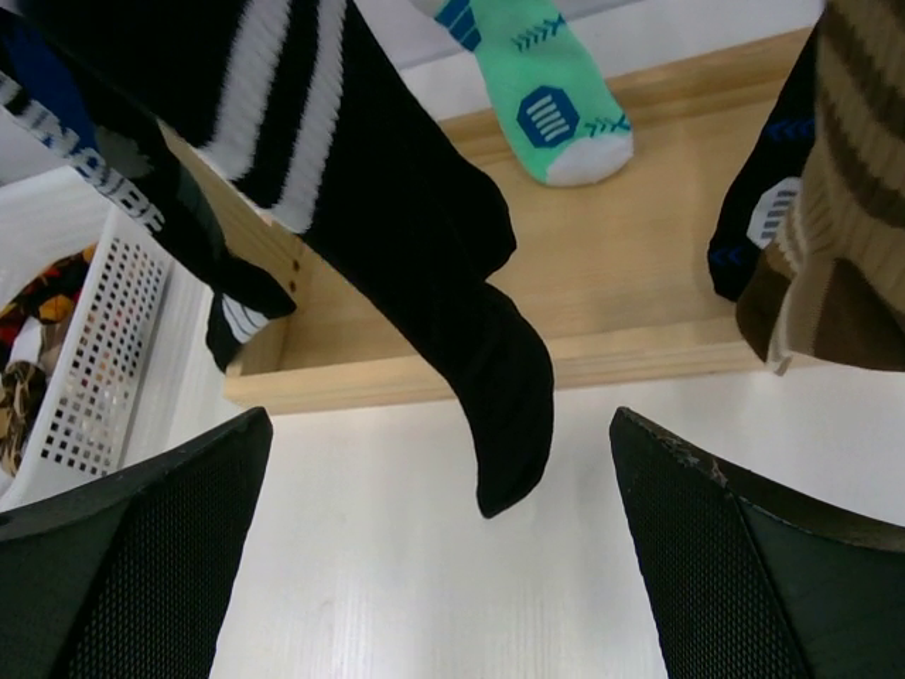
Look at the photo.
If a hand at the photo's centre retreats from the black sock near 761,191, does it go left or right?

left

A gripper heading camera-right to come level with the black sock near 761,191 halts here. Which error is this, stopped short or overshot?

stopped short

